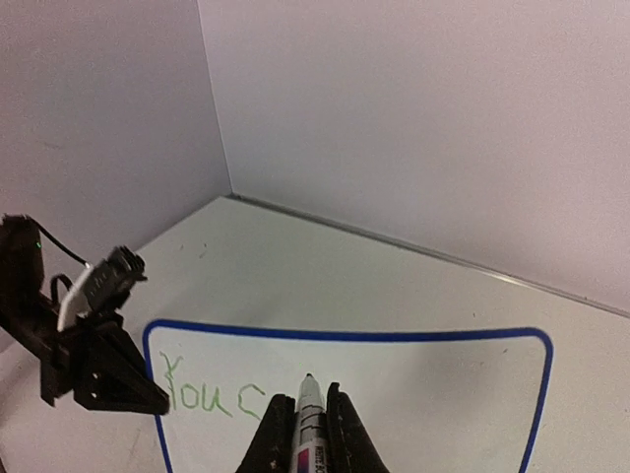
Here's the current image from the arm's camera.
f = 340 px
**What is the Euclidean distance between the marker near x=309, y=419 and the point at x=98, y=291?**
approx 21.8 centimeters

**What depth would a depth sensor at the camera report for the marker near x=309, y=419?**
7.8 centimeters or so.

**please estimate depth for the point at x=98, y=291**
The depth is 22.5 centimeters.

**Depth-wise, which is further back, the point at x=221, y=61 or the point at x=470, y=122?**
The point at x=221, y=61 is the more distant one.

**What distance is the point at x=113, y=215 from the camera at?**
Around 61.3 centimeters.

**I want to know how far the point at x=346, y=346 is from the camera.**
I'd say 20.7 centimeters.

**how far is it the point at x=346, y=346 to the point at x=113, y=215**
It comes to 59.5 centimeters.

